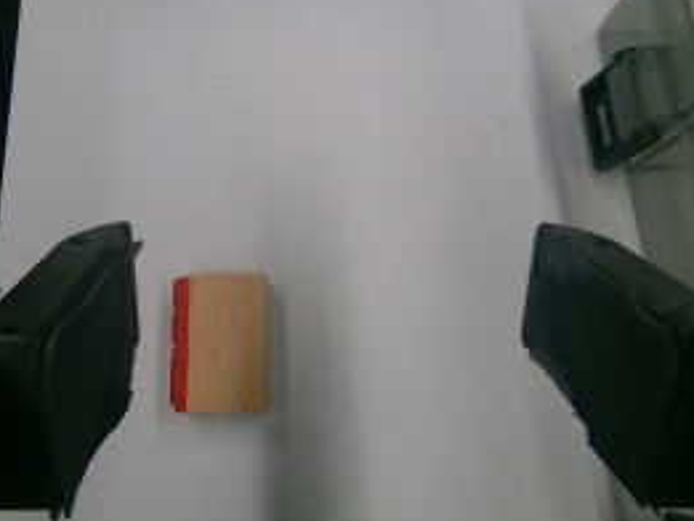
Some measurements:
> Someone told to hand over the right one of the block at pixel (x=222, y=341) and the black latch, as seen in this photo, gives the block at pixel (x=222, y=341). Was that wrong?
Yes.
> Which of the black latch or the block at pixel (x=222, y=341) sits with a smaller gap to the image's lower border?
The block.
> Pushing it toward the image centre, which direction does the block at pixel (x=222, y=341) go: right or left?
Right.
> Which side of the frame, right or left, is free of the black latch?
Left.
